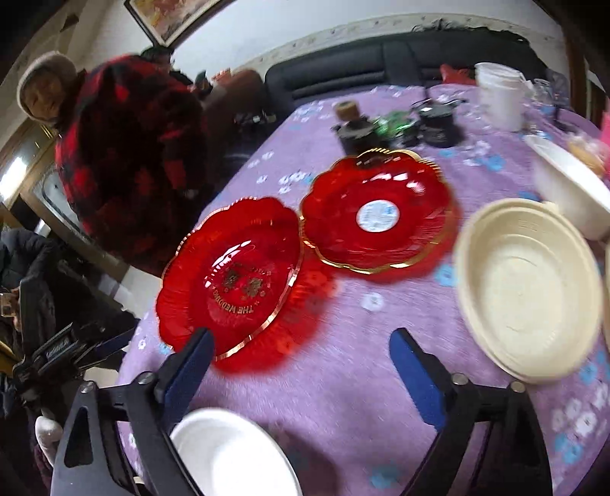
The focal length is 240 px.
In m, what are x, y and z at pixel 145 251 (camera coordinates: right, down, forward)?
(-0.414, -0.032, 0.523)

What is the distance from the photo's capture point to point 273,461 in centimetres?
11.6

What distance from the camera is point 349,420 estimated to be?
5.84 inches

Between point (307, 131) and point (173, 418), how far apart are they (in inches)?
20.37

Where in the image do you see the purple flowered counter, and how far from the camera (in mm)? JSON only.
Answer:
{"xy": [343, 381], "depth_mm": 169}

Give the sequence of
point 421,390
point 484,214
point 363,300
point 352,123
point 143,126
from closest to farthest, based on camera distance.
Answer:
point 421,390
point 484,214
point 363,300
point 352,123
point 143,126

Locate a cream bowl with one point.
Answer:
(525, 286)

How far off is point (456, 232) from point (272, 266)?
0.20 metres

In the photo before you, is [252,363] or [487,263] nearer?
[487,263]

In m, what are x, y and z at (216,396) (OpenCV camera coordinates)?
(-0.087, 0.137, 0.201)

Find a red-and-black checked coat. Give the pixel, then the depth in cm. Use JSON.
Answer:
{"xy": [126, 152], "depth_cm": 37.3}

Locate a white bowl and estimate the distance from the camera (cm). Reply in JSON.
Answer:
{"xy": [232, 454], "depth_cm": 15.5}

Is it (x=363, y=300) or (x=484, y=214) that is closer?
(x=484, y=214)

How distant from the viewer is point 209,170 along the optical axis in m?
0.51

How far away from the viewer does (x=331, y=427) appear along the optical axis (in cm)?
15.0

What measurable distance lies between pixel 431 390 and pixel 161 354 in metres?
0.32

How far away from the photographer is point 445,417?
0.177 ft

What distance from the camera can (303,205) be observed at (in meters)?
0.26

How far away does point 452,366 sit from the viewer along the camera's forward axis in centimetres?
13.8

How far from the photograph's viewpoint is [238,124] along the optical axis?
4.223 ft

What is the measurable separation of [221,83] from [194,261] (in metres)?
1.54
